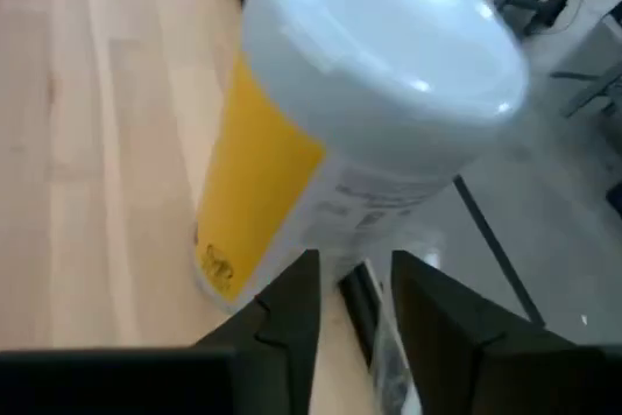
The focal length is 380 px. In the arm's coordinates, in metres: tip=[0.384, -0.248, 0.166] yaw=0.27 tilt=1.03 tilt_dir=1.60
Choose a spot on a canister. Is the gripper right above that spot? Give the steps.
Canister: pixel (338, 147)
Where the gripper would land: (240, 379)
Offset right in the picture ≈ -0.011 m, ignoring height (the point only appears right of the landing spot because of the viewpoint)
Offset up in the picture ≈ 0.035 m
Picture right, in the arm's axes = (cos(yaw), sin(yaw)) = (cos(0.27), sin(0.27)) = (0.964, 0.267)
Picture up, in the arm's axes = (-sin(yaw), cos(yaw)) = (-0.267, 0.964)
Move = offset right × picture right + offset up × picture up = -0.011 × (0.964, 0.267) + 0.035 × (-0.267, 0.964) = (-0.020, 0.031) m
New position = tip + move = (0.384, -0.248) + (-0.020, 0.031) = (0.364, -0.217) m
Length of the move = √((-0.020)² + 0.031²) = 0.037 m
Lined up (within 0.02 m)? 0.037 ≥ 0.02, so no
